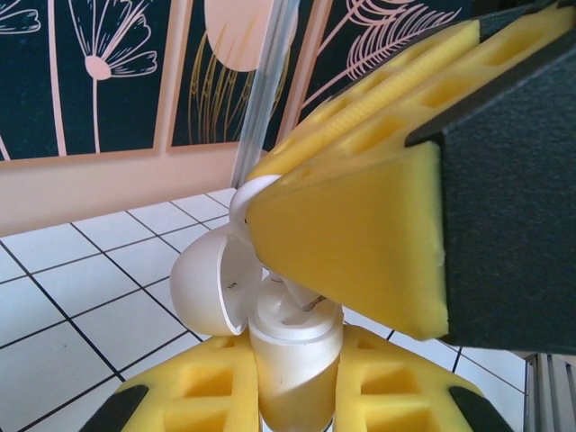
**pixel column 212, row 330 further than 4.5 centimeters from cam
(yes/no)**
yes

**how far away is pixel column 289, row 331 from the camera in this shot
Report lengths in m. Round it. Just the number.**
0.07

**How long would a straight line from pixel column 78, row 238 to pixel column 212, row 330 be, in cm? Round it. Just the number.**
57

